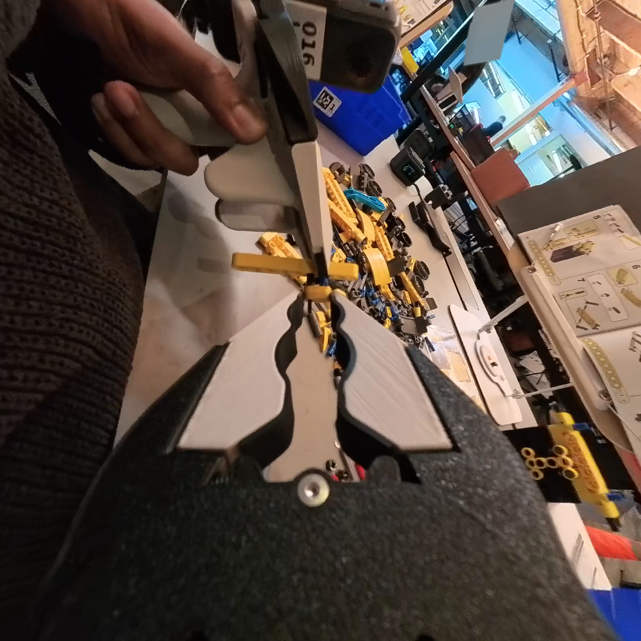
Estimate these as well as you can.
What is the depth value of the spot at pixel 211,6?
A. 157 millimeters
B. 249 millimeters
A
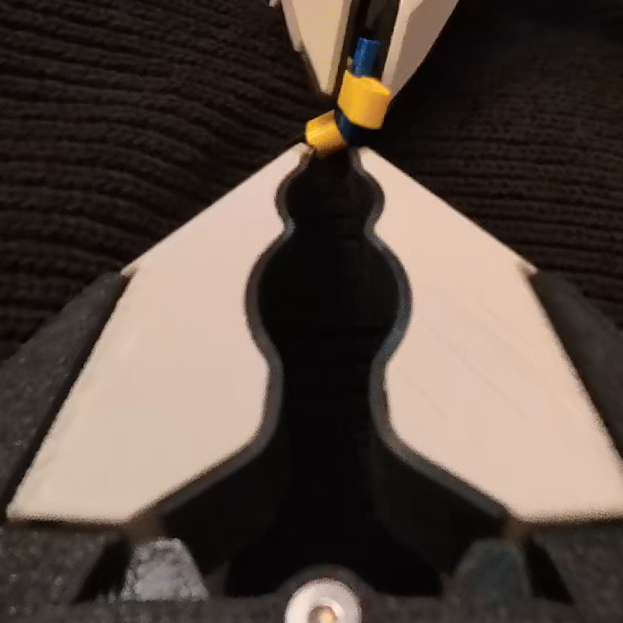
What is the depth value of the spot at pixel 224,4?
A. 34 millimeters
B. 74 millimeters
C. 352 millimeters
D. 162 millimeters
D
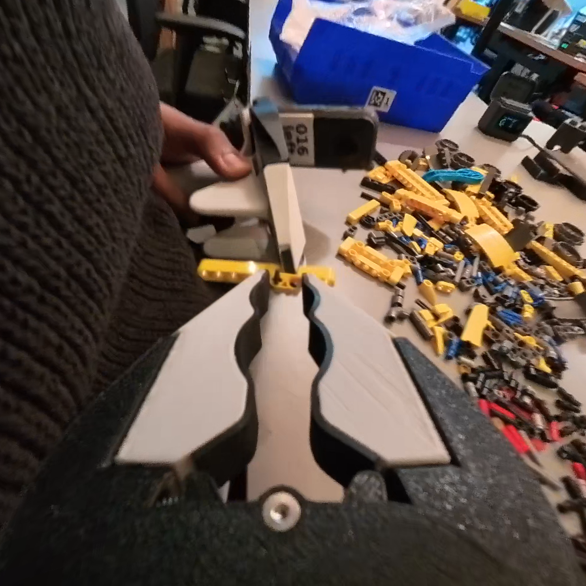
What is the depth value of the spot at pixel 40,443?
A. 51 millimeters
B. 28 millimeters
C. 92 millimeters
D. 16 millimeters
C
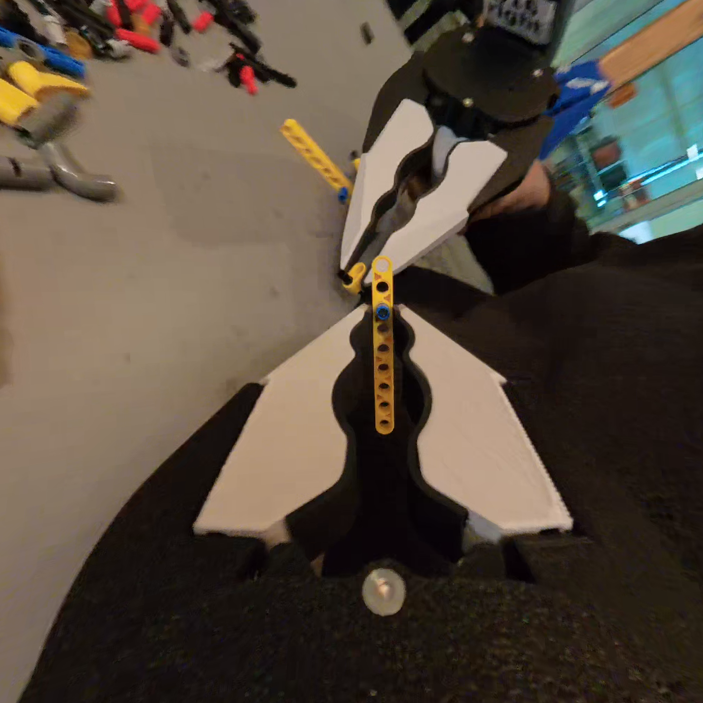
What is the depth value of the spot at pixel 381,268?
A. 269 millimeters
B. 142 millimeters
B
